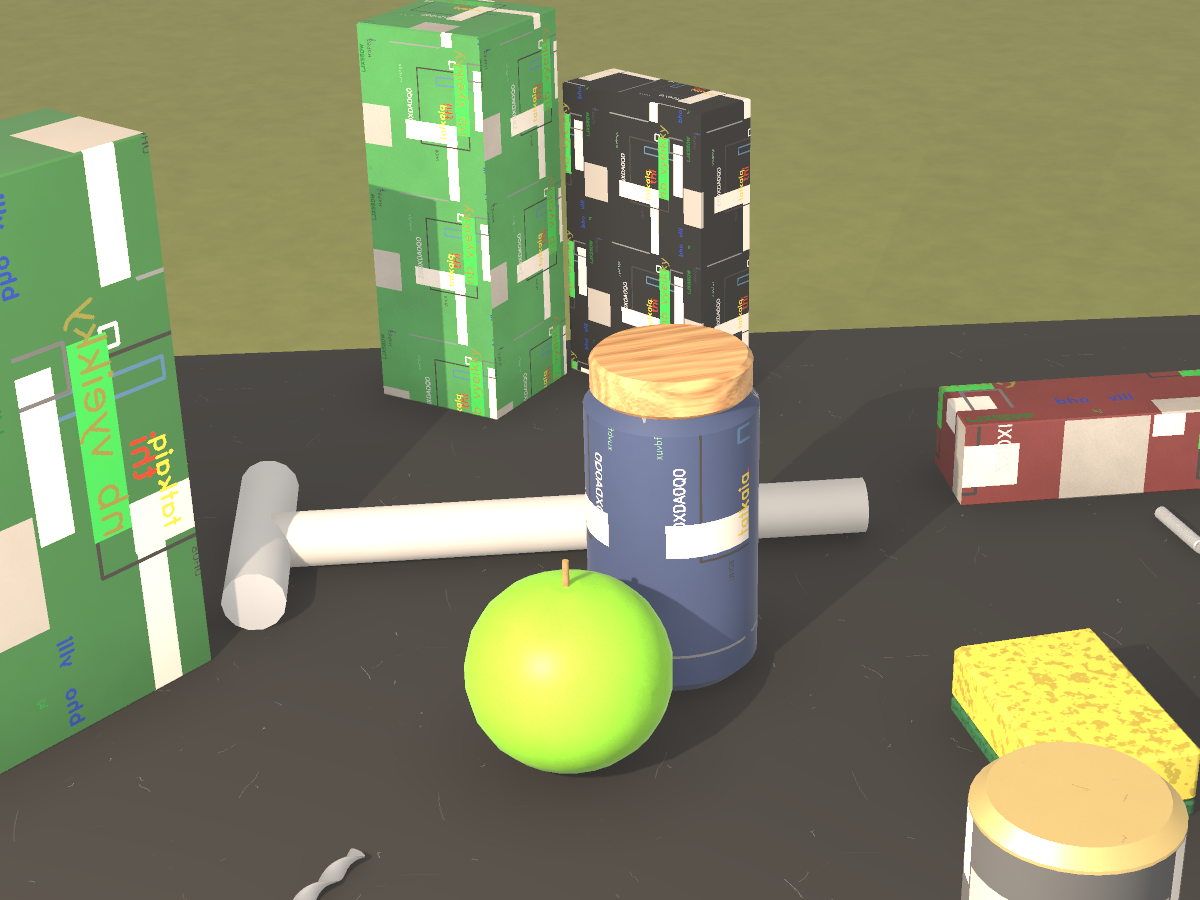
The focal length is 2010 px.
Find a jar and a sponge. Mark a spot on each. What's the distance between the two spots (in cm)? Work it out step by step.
Jar: pixel (678, 487), depth ≈ 74.7 cm
Sponge: pixel (1067, 703), depth ≈ 72.5 cm
Offset across the image ≈ 16.0 cm
Depth offset = 74.7 - 72.5 = 2.2 cm
Distance = √(offset across the image² + depth offset²) = √(16.0² + 2.2²) = 16.2 cm
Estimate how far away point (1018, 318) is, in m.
2.87
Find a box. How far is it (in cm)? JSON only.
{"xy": [655, 207], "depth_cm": 100.5}
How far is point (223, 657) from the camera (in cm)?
82.3
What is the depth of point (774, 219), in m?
3.29
